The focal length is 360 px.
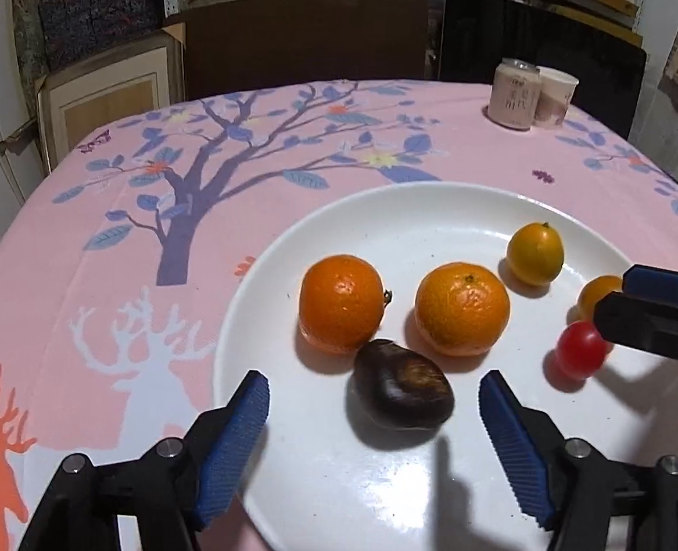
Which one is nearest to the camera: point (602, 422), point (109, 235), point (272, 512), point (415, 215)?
point (272, 512)

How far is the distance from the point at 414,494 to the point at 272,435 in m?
0.065

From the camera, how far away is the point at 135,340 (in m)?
0.187

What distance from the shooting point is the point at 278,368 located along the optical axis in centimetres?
16.5

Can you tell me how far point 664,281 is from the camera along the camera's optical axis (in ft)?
0.363

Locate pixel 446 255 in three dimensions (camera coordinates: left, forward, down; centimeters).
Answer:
(-7.0, 22.5, -1.3)

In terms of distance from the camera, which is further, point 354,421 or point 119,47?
point 119,47

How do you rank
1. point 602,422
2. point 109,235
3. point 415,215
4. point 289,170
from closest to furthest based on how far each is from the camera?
point 602,422 < point 415,215 < point 109,235 < point 289,170

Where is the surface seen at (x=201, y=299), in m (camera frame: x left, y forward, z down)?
(0.085, 0.211, 0.014)

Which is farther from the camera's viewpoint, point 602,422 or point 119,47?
point 119,47

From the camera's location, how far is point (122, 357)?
0.178 meters

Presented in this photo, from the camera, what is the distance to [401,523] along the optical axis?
0.118 metres

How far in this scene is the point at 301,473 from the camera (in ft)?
0.425

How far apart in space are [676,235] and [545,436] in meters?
0.373

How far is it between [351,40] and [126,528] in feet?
4.241

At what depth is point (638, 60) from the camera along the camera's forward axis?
0.920 metres

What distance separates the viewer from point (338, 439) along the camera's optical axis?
0.147 m

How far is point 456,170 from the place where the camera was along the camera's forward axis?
322 mm

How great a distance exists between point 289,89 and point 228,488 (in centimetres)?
52.6

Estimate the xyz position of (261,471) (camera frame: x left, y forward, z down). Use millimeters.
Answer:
(31, 118, 73)

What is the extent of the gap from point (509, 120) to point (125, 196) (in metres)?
0.462

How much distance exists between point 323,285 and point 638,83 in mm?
1816

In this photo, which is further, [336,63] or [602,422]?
[336,63]
